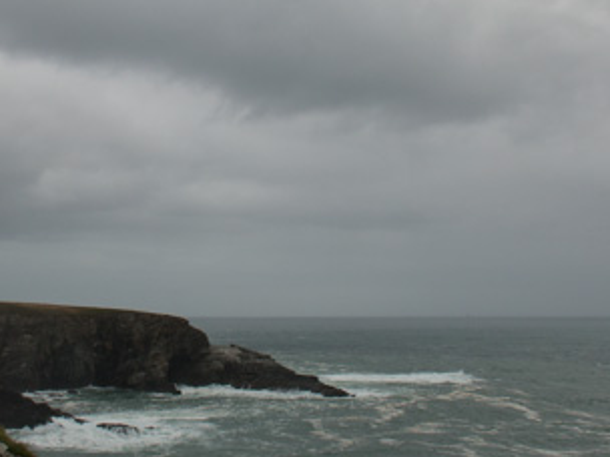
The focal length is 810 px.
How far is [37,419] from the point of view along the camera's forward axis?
5459cm

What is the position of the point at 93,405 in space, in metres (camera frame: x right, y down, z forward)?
(-18.17, 15.18, 67.27)

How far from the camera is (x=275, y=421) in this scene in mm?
59149

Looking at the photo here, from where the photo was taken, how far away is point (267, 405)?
224 ft

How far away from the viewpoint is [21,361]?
250ft

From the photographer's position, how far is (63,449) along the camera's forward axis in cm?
4580

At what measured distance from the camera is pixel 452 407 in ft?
230

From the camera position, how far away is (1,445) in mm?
13935

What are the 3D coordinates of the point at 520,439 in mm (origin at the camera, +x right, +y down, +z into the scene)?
(13695, 13723, 54342)

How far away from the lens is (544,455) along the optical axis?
4899 centimetres

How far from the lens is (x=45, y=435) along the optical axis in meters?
50.3
